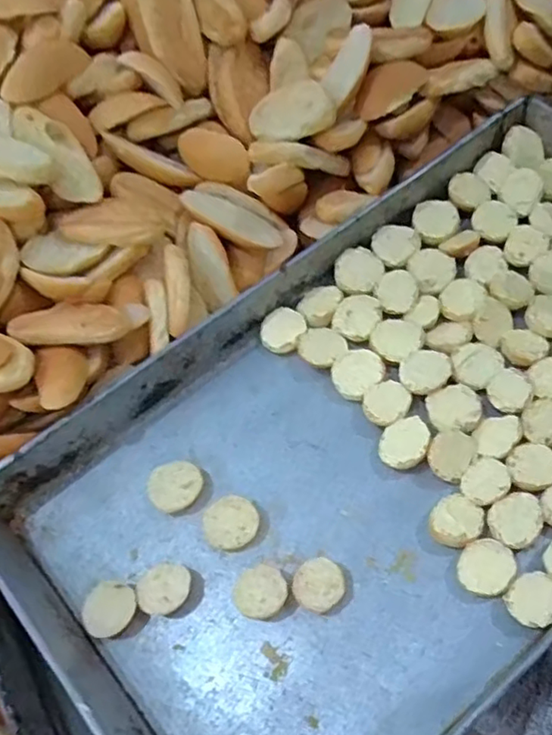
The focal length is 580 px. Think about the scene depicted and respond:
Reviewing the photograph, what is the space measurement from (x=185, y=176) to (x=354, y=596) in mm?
393

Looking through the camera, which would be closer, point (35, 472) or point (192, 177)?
point (35, 472)

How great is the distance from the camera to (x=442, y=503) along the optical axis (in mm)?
417

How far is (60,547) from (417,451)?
29.5cm

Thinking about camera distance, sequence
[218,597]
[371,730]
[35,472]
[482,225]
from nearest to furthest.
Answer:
[371,730] < [218,597] < [35,472] < [482,225]

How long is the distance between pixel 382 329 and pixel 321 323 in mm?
55

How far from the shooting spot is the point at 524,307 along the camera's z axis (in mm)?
492

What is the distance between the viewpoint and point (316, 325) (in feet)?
1.735

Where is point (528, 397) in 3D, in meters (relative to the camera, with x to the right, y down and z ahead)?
(0.213, 0.026, 0.452)

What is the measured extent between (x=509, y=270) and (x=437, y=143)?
0.147m

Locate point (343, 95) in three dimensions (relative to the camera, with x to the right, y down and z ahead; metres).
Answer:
(0.066, -0.218, 0.531)

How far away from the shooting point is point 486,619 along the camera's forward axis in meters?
0.376

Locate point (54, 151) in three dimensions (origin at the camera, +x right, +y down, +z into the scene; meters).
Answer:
(-0.158, -0.154, 0.530)

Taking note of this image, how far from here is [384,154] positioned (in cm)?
55.2

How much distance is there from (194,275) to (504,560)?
0.357 metres

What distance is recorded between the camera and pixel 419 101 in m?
0.547

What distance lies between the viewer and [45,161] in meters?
0.520

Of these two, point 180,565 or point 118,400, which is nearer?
point 180,565

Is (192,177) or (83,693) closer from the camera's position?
(83,693)

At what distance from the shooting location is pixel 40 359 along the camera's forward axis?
49.5 centimetres

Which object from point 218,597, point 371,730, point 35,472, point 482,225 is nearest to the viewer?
point 371,730

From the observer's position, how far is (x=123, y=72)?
1.940 ft

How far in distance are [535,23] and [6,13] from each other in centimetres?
45.9
